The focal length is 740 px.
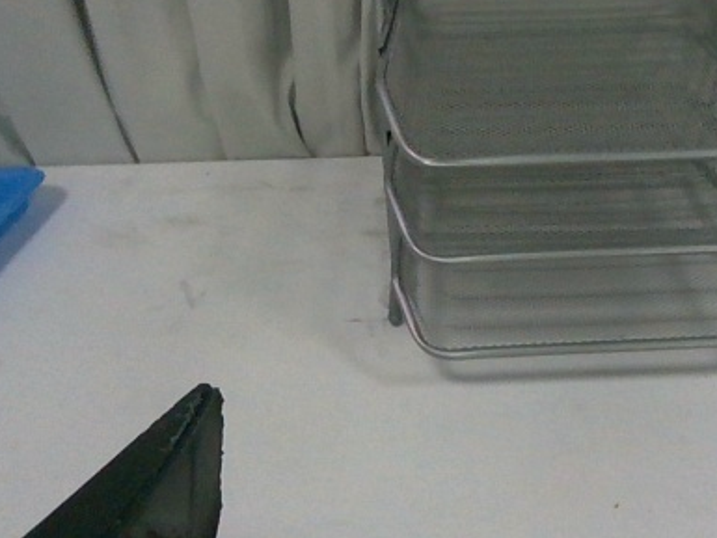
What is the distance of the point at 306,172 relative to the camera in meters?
0.746

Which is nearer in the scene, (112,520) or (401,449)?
(112,520)

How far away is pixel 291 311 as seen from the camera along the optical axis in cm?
56.4

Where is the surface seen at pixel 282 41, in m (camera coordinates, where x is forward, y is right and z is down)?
(0.698, -0.071, -0.215)

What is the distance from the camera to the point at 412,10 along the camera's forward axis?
0.654m

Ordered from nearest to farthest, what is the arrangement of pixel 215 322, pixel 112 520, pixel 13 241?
pixel 112 520 → pixel 215 322 → pixel 13 241

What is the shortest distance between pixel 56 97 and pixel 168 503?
2.437 feet

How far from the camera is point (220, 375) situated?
516 mm

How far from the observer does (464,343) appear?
515mm

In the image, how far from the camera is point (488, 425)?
17.77 inches

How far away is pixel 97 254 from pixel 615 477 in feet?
1.510

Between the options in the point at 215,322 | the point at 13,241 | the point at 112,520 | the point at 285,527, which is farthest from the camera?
the point at 13,241

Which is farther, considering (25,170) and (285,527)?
(25,170)

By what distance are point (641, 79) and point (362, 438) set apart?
48.1cm

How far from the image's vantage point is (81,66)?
72.6cm

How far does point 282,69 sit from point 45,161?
0.908ft

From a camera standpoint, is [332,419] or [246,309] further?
[246,309]

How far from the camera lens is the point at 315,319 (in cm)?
55.4

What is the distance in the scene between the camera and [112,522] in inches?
3.03

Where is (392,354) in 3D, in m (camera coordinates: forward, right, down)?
(0.512, 0.024, 0.058)

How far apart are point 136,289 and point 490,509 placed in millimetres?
341

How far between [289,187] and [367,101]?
11.2cm

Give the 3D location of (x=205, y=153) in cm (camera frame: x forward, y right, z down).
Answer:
(77.7, -15.5, -11.9)
